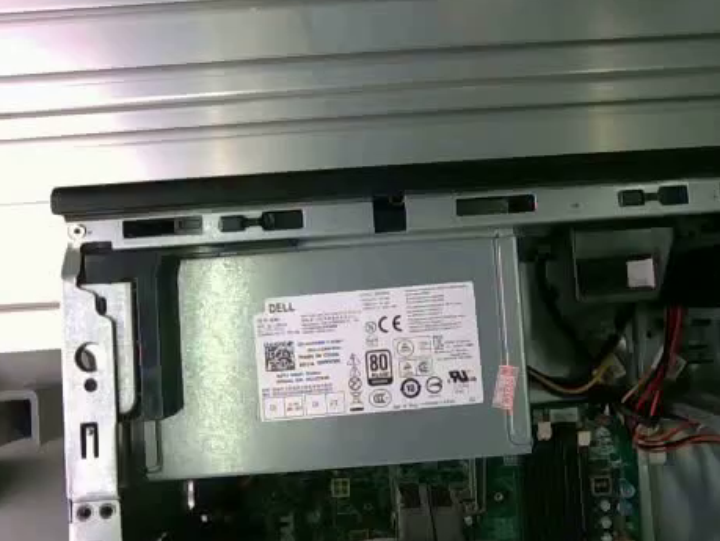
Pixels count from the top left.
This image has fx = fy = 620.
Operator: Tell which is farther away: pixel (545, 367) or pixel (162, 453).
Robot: pixel (545, 367)
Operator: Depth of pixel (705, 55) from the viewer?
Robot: 37.7cm
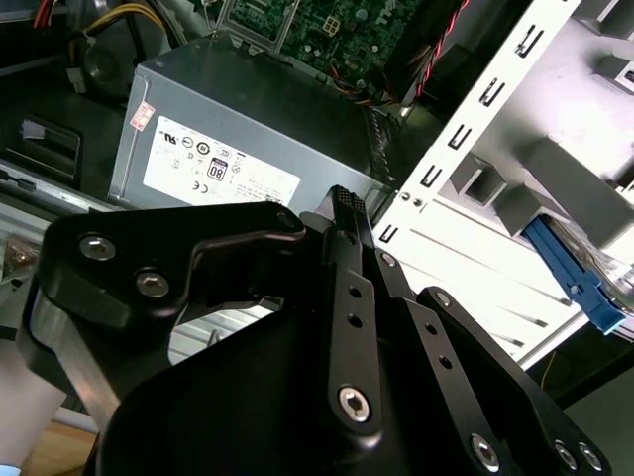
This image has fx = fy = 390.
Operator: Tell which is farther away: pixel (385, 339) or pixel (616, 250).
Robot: pixel (616, 250)
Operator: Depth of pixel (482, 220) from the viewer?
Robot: 39.7cm
